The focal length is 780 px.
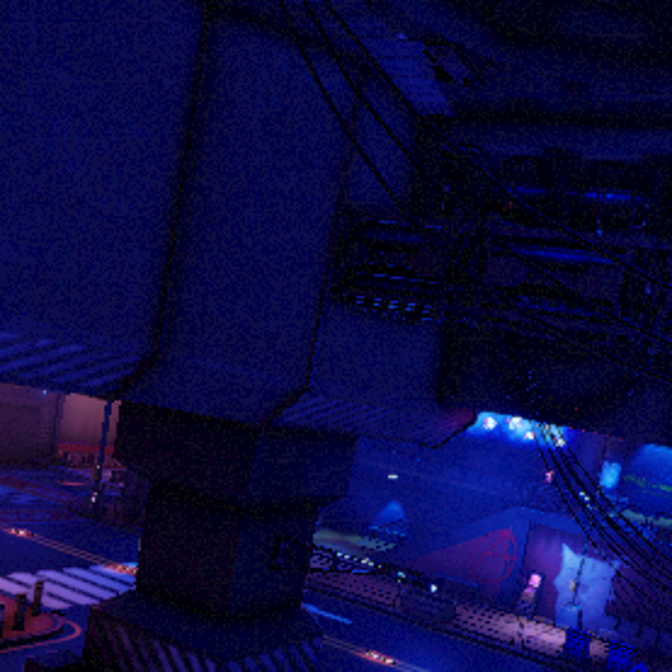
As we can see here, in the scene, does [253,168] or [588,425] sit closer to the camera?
[253,168]

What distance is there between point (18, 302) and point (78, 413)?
51.1 meters

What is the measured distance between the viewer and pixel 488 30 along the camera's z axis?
796cm

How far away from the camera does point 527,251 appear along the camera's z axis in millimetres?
10638

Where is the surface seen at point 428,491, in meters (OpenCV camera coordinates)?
(5.31, 8.91, 43.97)

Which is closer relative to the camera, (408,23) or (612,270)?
(408,23)

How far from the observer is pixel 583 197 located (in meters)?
12.3

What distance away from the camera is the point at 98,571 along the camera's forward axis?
3059 cm

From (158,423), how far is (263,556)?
2766 millimetres

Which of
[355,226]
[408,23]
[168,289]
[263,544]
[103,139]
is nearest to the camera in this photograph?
[408,23]

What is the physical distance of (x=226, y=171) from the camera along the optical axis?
11.8 m

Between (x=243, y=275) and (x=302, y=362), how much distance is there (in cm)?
140

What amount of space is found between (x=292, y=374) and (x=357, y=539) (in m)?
34.4

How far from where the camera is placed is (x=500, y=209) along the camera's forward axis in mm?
13569

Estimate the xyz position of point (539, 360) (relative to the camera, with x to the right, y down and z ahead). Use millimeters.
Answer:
(3725, 428, 13965)

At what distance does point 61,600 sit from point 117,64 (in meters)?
20.5

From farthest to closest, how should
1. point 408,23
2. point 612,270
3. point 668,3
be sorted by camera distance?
point 612,270 > point 408,23 > point 668,3

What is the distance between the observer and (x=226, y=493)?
41.9ft

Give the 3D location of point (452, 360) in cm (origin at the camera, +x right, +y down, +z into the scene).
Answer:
(227, 49, 1500)

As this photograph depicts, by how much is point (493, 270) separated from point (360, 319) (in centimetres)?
283

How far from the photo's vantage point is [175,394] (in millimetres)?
11940

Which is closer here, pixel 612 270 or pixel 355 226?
pixel 612 270

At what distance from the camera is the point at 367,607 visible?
100ft
